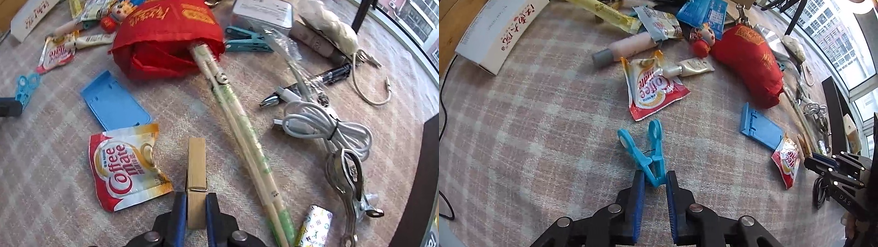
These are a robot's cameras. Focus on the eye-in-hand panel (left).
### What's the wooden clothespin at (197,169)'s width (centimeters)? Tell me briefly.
Just about 1.2 cm.

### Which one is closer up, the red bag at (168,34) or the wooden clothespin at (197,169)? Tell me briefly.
That's the wooden clothespin.

